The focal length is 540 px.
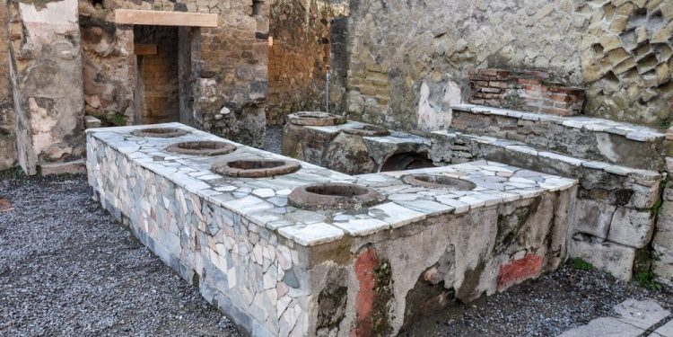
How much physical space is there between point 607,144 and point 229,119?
5519 mm

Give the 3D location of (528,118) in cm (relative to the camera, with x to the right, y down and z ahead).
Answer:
(171, -45, 475)

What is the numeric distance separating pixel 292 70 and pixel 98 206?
731 centimetres

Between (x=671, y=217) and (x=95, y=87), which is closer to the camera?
(x=671, y=217)

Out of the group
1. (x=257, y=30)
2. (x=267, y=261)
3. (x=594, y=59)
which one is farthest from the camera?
(x=257, y=30)

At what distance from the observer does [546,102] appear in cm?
484

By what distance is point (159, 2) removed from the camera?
7.18 m

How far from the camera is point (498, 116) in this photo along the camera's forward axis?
5.03 m

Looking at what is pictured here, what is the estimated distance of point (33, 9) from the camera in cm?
610

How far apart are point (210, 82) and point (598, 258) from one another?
5705 millimetres

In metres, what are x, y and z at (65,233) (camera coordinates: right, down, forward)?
(-2.42, 0.58, 4.79)

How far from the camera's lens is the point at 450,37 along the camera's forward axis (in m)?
6.15

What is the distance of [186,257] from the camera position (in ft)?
12.5

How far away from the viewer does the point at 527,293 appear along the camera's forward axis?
3.77m

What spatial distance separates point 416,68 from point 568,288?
353 centimetres

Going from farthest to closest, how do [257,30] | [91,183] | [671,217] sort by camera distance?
[257,30], [91,183], [671,217]

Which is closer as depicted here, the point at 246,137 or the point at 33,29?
the point at 33,29

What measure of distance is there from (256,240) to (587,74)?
344 centimetres

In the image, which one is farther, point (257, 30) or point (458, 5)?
point (257, 30)

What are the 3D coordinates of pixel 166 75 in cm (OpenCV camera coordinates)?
(-314, -172, 989)

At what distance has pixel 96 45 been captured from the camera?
6781 millimetres

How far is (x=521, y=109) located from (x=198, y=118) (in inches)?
187

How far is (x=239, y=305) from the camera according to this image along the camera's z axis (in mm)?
3209
